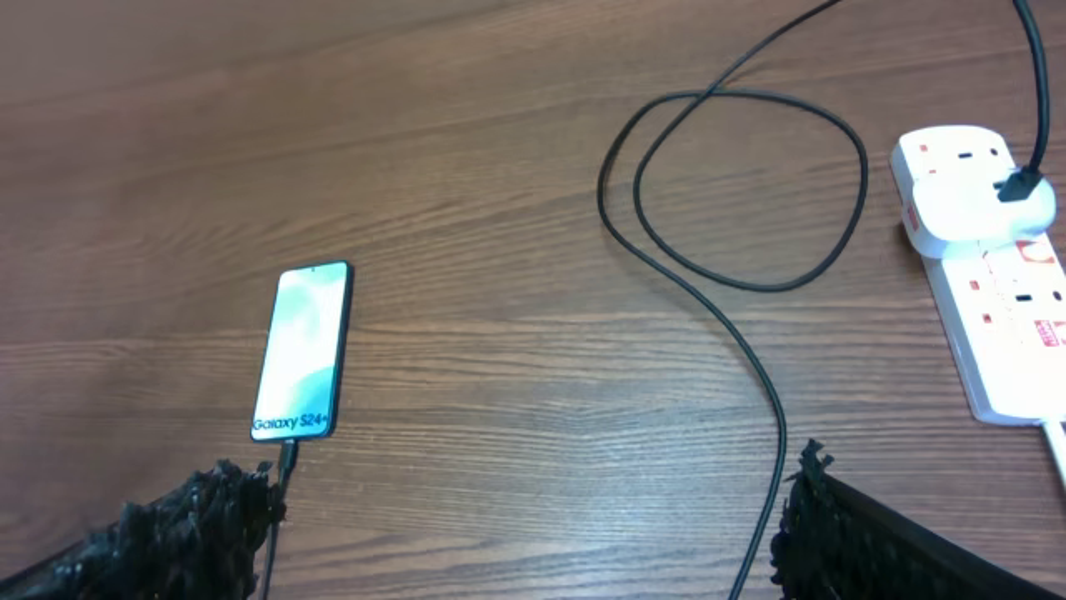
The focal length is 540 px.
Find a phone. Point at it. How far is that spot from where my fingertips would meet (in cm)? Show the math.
Where the fingertips would meet: at (527, 496), depth ≈ 9.5 cm
Phone: at (293, 415), depth ≈ 43.8 cm
Forward = object depth − fingertip depth = 43.8 − 9.5 = 34.3 cm
Right of the fingertips ≈ -19.0 cm
Down from the fingertips ≈ 6.1 cm
Total distance = √(forward² + right² + down²) = √(34.3² + (-19.0)² + 6.1²) = 39.7 cm
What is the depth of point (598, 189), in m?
0.453
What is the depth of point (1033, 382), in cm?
30.4
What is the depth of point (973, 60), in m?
0.425
